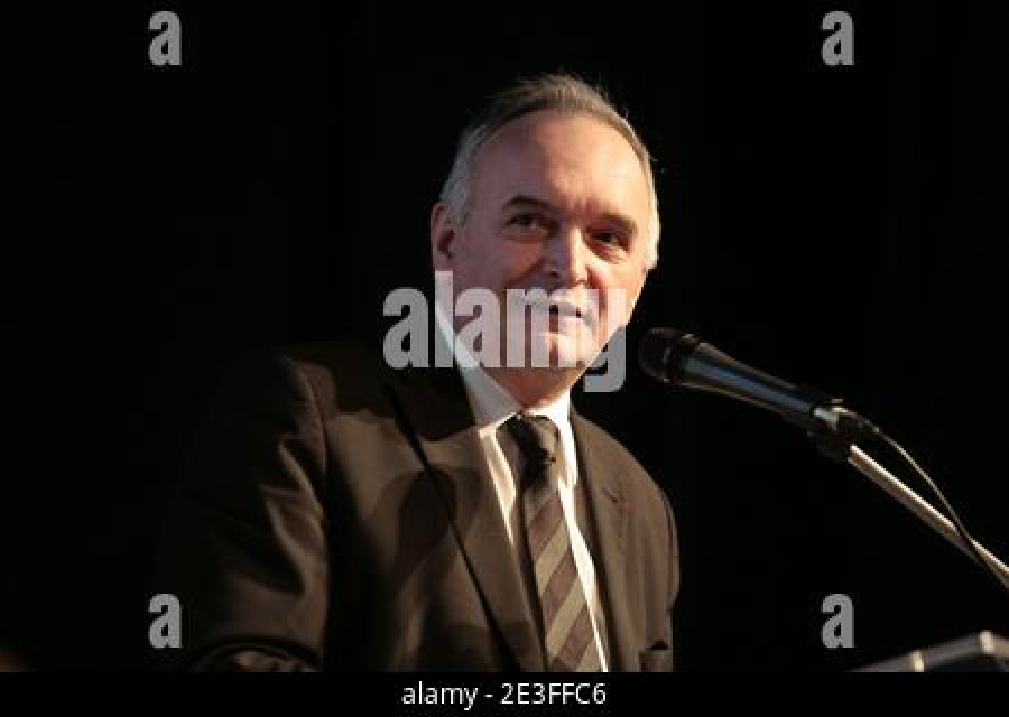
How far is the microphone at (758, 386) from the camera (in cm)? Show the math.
Edge pixels: (639, 345), (874, 424)
True size across the view: about 14.6 cm
Size in the image = sqrt((874 - 639)^2 + (424 - 345)^2) = 248 px
Focal length: about 3090 px
Distance from the camera = focal length * true size / size in the image = 3090 * 14.6 / 248 = 181.9 cm
